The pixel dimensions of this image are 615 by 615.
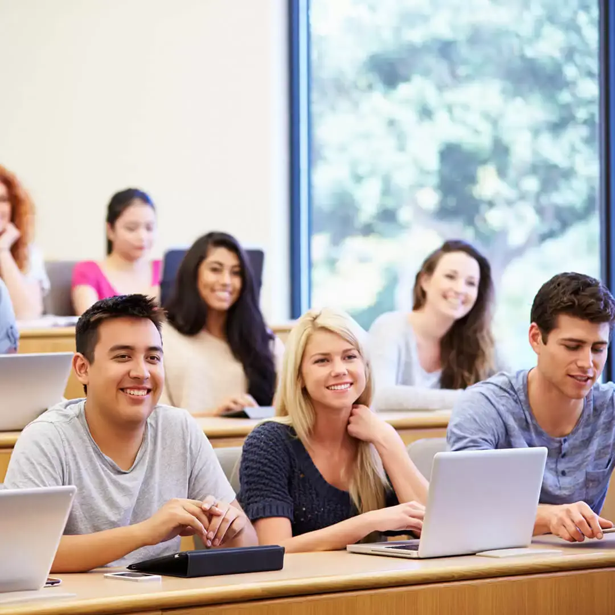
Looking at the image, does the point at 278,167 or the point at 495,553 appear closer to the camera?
the point at 495,553

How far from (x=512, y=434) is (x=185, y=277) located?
8.06 feet

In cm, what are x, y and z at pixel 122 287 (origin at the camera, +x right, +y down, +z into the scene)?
(-77, -8, 830)

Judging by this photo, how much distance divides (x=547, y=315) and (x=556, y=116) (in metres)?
4.19

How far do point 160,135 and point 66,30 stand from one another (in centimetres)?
73

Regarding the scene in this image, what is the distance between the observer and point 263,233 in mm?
10699

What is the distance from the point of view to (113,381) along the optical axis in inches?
150

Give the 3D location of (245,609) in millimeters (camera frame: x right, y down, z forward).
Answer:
(-91, 443, 2928)

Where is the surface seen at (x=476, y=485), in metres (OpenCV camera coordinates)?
(0.30, 0.31, 3.51)

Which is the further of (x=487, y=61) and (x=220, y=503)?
(x=487, y=61)

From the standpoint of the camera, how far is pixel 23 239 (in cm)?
814

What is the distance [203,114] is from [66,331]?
4366 millimetres

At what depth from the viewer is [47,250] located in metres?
10.3

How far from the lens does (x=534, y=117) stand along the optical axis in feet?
28.6

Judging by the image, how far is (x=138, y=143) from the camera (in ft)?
34.3

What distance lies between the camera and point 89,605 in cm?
271

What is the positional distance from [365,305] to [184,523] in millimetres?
6719

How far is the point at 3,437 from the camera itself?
4677 mm

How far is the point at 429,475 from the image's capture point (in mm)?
4756

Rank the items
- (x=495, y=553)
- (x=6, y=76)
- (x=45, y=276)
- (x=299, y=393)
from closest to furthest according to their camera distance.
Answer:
(x=495, y=553) → (x=299, y=393) → (x=45, y=276) → (x=6, y=76)

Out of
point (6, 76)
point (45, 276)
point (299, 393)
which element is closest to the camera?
point (299, 393)

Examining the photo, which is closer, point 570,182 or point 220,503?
point 220,503

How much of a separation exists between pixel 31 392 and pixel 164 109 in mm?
5747
